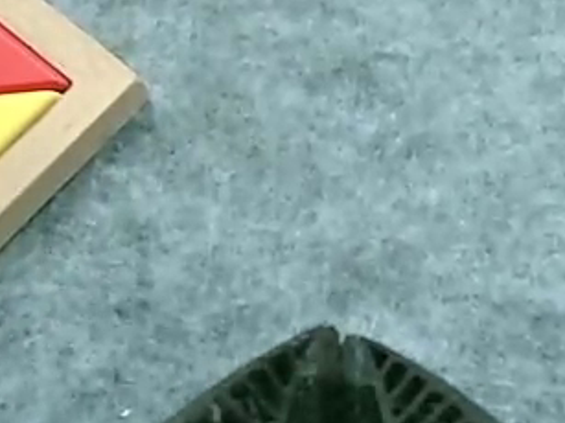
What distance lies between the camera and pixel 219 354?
0.16 meters

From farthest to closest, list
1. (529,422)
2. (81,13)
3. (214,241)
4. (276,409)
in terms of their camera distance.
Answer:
(81,13) > (214,241) > (529,422) > (276,409)

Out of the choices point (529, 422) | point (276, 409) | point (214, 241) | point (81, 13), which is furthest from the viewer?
point (81, 13)

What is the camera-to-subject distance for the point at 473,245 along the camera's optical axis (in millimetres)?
153

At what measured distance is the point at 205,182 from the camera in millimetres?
169

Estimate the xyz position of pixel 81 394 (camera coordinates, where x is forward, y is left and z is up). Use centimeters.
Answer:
(16.0, 3.6, -3.3)

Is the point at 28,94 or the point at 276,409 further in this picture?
the point at 28,94

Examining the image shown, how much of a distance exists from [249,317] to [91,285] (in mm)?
32

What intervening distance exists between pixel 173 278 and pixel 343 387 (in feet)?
0.19

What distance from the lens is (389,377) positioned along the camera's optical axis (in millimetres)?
111

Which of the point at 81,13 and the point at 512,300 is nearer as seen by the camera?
the point at 512,300

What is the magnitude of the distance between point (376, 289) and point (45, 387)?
0.06 m

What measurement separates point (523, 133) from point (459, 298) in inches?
1.42

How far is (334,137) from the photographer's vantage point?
167 millimetres

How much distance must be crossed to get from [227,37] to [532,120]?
2.64 inches

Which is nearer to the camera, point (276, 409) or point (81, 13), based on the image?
point (276, 409)

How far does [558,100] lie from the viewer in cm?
16.1

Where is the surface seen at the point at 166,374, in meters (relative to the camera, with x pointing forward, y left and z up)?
(0.158, 0.021, -0.030)

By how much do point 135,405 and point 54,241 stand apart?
37 mm

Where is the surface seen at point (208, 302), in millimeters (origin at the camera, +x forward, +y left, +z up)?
(161, 14, -17)

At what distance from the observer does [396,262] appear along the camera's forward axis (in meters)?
0.15

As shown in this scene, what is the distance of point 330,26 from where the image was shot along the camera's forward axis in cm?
17.7

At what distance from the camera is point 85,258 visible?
169 mm
